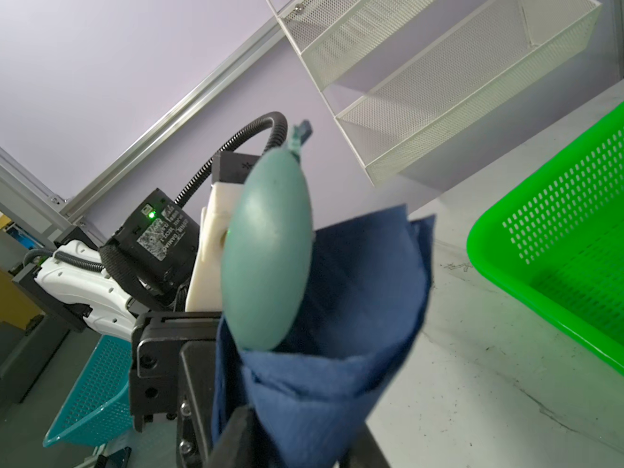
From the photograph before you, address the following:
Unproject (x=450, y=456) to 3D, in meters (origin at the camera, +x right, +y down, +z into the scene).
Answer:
(0.143, 0.218, 0.337)

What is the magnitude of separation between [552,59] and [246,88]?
0.440 meters

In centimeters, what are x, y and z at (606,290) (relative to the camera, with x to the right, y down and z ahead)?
(31.4, 5.7, 35.9)

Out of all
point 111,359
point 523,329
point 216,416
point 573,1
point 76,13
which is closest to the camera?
point 216,416

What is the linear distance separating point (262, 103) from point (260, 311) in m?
0.534

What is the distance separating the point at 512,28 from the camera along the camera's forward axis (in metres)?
0.523

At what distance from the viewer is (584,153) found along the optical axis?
39.0 cm

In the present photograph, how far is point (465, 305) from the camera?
44.6 cm

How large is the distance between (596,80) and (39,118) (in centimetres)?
98.3

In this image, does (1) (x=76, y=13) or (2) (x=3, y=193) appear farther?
(2) (x=3, y=193)

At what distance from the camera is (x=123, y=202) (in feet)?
2.008

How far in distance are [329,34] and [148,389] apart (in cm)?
38.5

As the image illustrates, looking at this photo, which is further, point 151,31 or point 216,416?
point 151,31

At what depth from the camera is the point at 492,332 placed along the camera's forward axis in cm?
40.1

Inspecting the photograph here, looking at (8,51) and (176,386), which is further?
(8,51)

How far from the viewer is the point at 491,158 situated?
63.7cm

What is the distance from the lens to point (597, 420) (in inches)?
11.74

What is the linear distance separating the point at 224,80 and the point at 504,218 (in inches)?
17.77

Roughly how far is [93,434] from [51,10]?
2.450ft

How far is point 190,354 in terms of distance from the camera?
0.141m

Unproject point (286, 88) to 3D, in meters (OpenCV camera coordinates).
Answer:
(-0.046, -0.234, 0.545)

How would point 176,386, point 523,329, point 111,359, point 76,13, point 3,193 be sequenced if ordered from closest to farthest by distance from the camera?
point 176,386 → point 523,329 → point 76,13 → point 3,193 → point 111,359

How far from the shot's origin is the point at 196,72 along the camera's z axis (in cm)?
52.0
